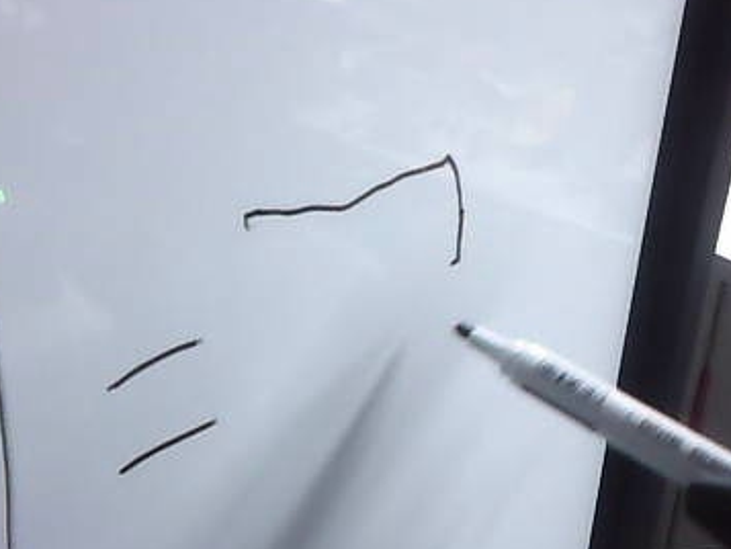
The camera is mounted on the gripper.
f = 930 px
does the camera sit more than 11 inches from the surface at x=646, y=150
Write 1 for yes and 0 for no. 1
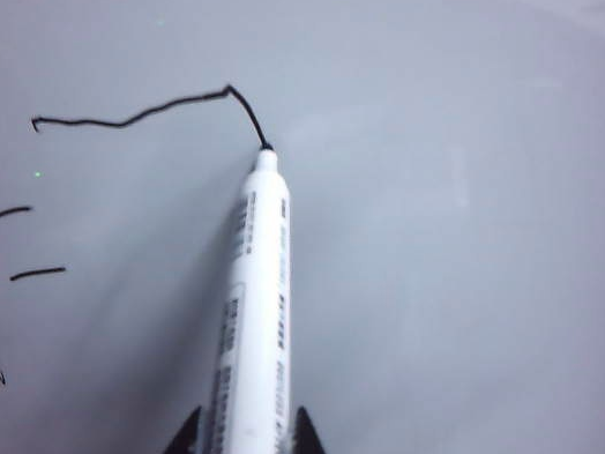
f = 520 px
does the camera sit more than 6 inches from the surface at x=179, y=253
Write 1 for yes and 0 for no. 1
